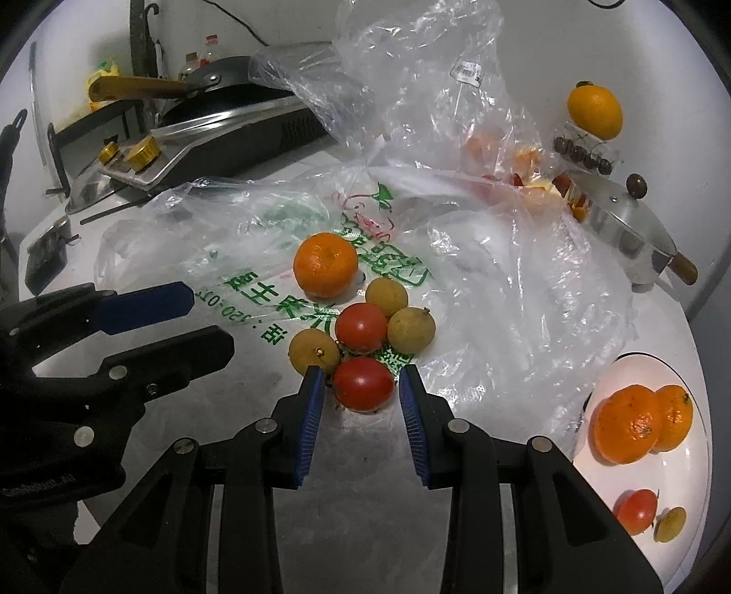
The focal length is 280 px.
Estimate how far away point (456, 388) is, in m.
0.130
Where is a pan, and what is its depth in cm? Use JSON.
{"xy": [228, 75], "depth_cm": 31.1}
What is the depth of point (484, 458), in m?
0.062
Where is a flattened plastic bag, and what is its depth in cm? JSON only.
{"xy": [256, 293], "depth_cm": 18.2}
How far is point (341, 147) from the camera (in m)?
0.394
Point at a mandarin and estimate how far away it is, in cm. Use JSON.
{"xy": [325, 264], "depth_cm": 16.1}
